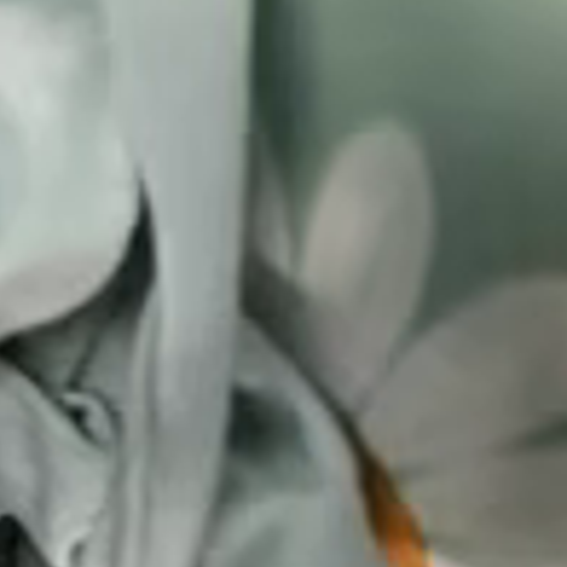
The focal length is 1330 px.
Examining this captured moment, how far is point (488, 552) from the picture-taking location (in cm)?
14.4

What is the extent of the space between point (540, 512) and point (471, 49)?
0.165 feet

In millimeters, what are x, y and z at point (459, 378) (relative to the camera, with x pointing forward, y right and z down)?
(131, 17, 9)

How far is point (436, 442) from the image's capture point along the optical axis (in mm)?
137

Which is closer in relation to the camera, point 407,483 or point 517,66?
point 517,66

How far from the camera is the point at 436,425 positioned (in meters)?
0.14

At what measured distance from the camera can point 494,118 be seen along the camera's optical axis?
11.0 centimetres

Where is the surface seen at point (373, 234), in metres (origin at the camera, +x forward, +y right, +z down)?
(0.127, 0.008, -0.005)

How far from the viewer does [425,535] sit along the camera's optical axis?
0.15 metres

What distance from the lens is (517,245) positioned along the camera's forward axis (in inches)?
4.59

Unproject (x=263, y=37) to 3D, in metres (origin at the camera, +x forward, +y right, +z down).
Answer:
(0.121, -0.002, -0.022)

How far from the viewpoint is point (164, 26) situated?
0.370 feet

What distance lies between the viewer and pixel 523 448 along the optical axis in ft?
0.43

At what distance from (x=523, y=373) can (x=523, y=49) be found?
3.4 cm

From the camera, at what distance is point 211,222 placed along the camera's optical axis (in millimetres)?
120
